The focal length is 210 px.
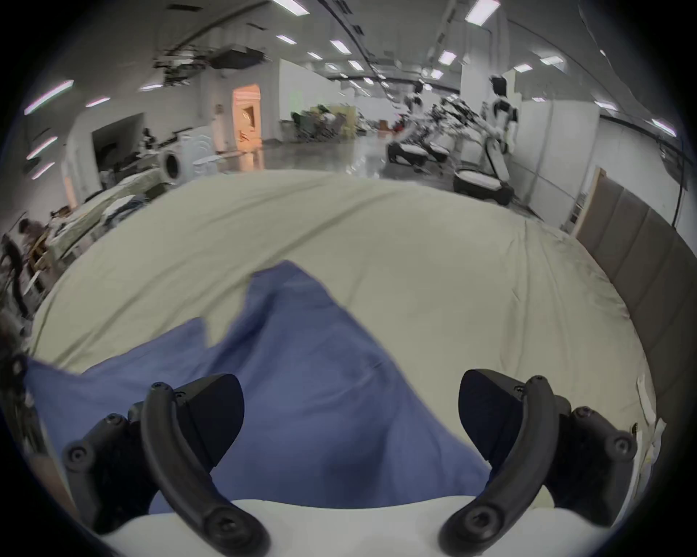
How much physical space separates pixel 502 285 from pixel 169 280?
1.847ft

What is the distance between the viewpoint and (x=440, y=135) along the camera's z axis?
142.11 inches

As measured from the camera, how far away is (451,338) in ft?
0.703

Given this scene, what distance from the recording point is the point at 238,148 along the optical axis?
223.84 inches

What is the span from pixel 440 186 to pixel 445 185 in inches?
7.70

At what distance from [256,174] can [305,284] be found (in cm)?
75.1

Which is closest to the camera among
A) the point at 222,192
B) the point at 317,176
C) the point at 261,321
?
the point at 261,321

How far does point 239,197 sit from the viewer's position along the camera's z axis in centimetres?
54.5

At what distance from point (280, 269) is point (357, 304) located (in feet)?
0.421

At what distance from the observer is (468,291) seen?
27.5cm

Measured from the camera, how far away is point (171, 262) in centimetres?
29.8

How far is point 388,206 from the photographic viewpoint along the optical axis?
49.8cm

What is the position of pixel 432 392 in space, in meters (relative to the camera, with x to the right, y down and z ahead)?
(0.080, 0.109, 0.167)

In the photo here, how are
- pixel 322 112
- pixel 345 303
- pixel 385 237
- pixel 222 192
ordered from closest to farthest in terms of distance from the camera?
pixel 345 303
pixel 385 237
pixel 222 192
pixel 322 112

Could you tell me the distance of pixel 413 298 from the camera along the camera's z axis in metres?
0.261

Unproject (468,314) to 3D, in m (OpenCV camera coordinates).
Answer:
(0.159, 0.048, 0.241)

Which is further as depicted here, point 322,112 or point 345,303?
point 322,112

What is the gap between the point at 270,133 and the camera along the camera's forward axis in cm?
565.5

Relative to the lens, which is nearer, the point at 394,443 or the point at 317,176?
the point at 394,443

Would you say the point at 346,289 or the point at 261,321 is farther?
the point at 346,289

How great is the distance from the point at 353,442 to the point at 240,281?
0.806 feet

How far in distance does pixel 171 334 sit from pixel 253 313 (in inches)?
4.71

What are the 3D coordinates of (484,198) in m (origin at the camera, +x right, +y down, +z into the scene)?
(1.450, -0.853, 1.796)
